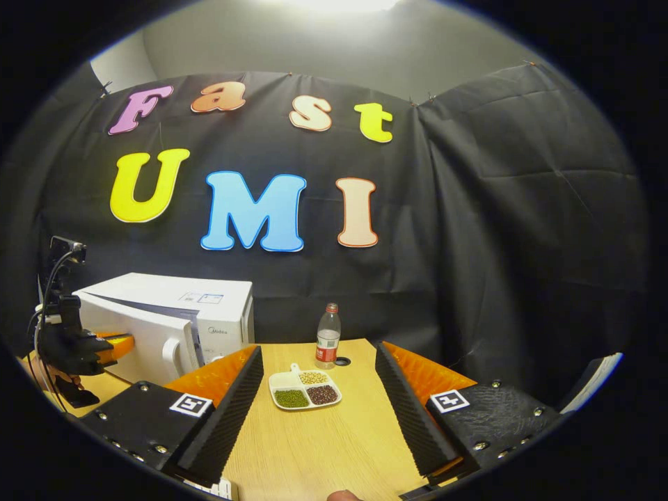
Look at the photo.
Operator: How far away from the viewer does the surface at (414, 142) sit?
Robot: Approx. 891 millimetres
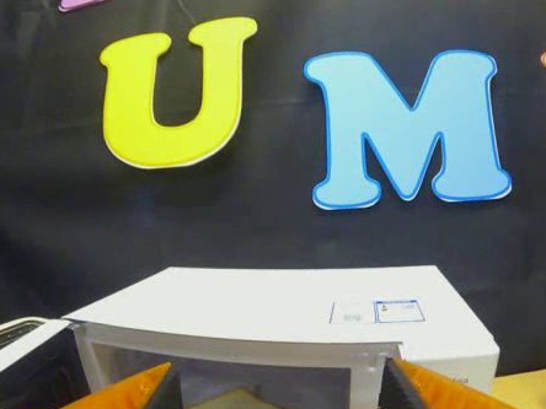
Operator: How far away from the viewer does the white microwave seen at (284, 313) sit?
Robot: Approx. 362 millimetres
